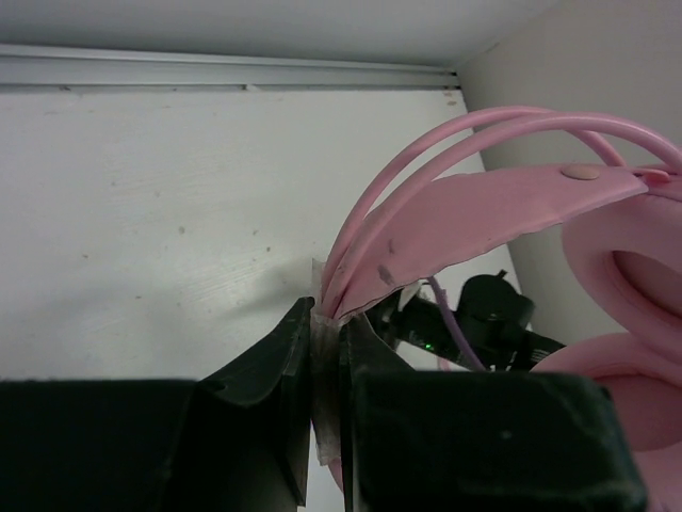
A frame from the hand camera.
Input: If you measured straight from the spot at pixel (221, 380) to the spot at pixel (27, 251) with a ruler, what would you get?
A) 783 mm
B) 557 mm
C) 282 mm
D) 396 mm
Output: D
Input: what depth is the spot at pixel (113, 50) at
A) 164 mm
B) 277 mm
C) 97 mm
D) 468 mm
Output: D
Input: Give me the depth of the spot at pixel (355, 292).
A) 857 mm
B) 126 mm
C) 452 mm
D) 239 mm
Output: B
